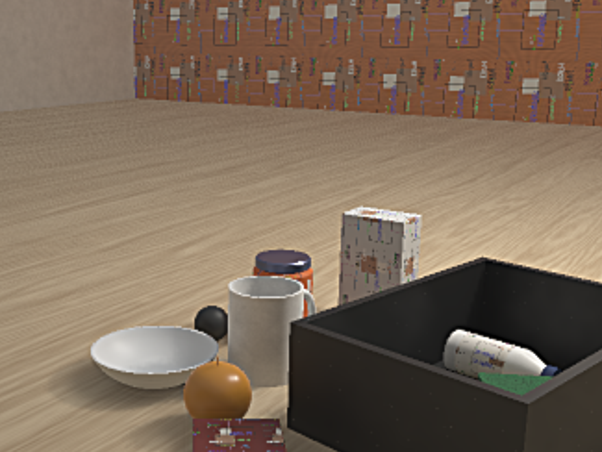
What is the depth value of the bottle at (491, 358)? about 99.7 centimeters
How far off is the box at (238, 451) from whoever took this picture? about 77.7 centimeters
If you stretched a string from the bottle at (491, 358) straight to the bowl at (152, 354), how long would it be? about 41.4 centimeters
the depth at the bowl at (152, 354)? about 104.7 centimeters
What's the spatial distance between the box at (238, 451) and the spot at (452, 356)? about 35.2 centimeters
Say the depth of the spot at (454, 315). about 108.9 centimeters
